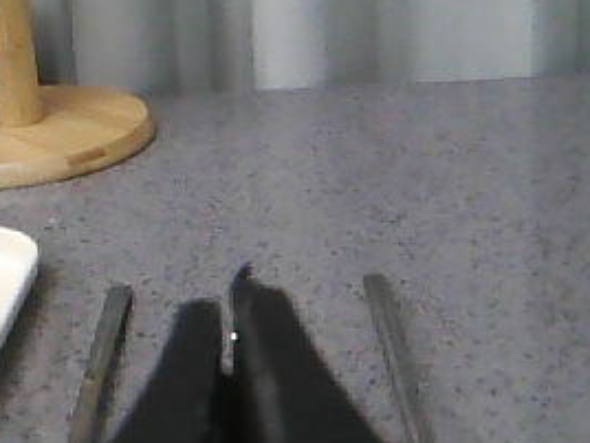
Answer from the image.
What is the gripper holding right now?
Nothing that can be seen
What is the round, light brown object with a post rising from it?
It is a wooden stand with a round base, possibly a paper towel holder.
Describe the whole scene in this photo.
A speckled grey countertop fills most of the view, with a pale, vertically banded surface behind it. A round wooden base with an upright post stands at the upper left, and part of a white object shows at the left edge. Dark gripper fingers reach in from the bottom, with a thin grey bar on either side.
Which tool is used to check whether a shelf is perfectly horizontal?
A spirit level
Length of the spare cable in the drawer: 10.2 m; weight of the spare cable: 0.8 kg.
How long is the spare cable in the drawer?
The spare cable in the drawer is 10.2 m long.
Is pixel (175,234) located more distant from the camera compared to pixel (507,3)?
no
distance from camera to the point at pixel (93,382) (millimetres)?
I'd estimate 364 mm.
